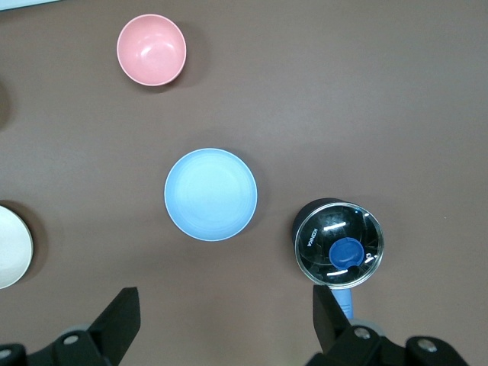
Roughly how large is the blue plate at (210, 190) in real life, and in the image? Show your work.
True size: about 20.0 cm
Edge pixels: (211, 148), (211, 240)
Apparent size = 240 - 148 = 92 px
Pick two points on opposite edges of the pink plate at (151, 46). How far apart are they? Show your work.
True size: about 13.7 cm
Edge pixels: (117, 49), (185, 49)
Apparent size = 185 - 117 = 68 px
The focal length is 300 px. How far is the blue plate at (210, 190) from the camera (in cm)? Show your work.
Depth = focal length * true size / apparent size = 300 * 20.0 / 92 = 65.2 cm
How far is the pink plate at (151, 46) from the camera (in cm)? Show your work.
Depth = focal length * true size / apparent size = 300 * 13.7 / 68 = 60.4 cm
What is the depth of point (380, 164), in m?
0.63
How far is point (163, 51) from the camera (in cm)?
61.7
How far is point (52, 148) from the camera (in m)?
0.65
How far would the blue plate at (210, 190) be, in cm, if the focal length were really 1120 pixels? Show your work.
Depth = focal length * true size / apparent size = 1120 * 20.0 / 92 = 243.5 cm
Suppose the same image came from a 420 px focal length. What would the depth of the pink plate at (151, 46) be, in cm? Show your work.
Depth = focal length * true size / apparent size = 420 * 13.7 / 68 = 84.6 cm
